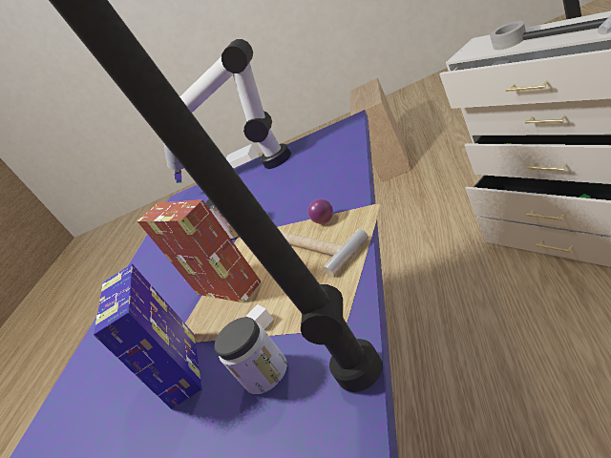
depth from camera for the hammer seen at column 330, row 248
around 91.5 centimetres
depth from camera for the point at column 349, row 365
around 63.6 centimetres
depth from camera for the jar seen at column 250, row 355
around 68.6 centimetres
depth from camera for the ball seen at column 320, row 211
around 101.3 centimetres
depth from camera for the point at column 304, row 189
around 124.3 centimetres
depth from camera for the box seen at column 200, row 249
around 88.5 centimetres
Which of the point at column 173, row 281 and the point at column 207, row 346 is at the greater distance from the camera?
the point at column 173, row 281
